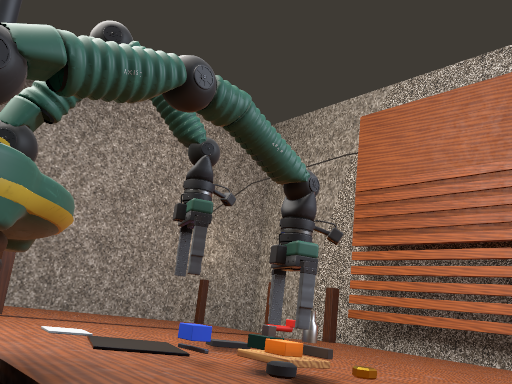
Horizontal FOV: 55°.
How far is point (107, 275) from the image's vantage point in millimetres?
3444

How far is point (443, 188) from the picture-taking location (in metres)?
2.89

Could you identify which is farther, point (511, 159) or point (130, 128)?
point (130, 128)

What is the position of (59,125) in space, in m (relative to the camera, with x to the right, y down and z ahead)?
(-1.345, -0.455, 3.353)

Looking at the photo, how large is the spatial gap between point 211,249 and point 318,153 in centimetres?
118.6

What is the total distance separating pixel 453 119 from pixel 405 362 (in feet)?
5.28

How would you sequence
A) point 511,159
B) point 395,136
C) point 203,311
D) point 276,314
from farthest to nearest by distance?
1. point 203,311
2. point 395,136
3. point 511,159
4. point 276,314

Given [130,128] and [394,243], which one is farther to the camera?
[130,128]

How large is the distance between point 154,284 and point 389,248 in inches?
67.93

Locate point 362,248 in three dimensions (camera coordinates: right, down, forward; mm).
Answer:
(754, 400, 3468)

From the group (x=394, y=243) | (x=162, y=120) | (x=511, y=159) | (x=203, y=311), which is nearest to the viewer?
(x=511, y=159)

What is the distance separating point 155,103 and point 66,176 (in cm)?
251.4

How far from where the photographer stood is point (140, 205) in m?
3.66

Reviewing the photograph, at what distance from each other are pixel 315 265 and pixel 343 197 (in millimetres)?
2897

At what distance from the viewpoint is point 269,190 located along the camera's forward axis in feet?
14.58

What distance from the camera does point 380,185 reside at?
3.26 m

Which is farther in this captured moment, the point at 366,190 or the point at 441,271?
the point at 366,190

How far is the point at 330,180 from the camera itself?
3.87m

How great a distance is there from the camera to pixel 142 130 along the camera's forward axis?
374.7cm

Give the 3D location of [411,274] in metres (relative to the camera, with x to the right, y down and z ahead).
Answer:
(0.927, 0.492, 2.920)

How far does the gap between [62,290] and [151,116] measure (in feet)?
4.73

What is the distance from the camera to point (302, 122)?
4310 millimetres

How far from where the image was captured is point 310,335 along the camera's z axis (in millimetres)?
1143
